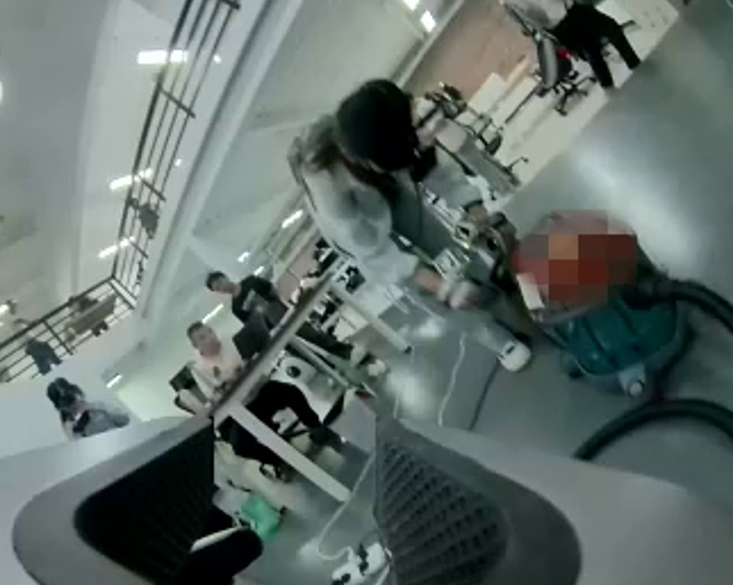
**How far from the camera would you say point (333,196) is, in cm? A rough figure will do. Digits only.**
100

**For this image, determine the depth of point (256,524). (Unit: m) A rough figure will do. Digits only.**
1.90

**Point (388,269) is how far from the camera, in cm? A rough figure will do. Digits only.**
113

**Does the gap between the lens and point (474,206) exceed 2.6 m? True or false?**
false

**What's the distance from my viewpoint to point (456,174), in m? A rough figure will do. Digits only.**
1.09

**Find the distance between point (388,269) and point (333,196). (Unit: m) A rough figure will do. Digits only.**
0.30

